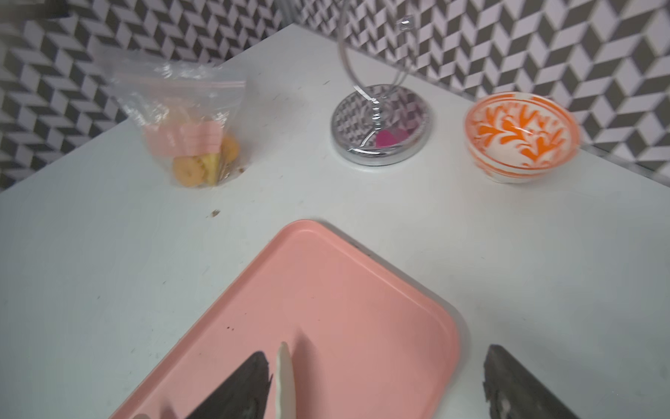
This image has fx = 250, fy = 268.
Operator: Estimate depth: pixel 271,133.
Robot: 17.2 inches
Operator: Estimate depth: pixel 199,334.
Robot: 10.5 inches
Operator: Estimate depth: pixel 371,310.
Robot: 9.7 inches
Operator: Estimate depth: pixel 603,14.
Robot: 10.0 inches
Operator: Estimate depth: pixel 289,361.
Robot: 9.0 inches
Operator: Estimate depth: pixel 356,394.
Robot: 8.2 inches
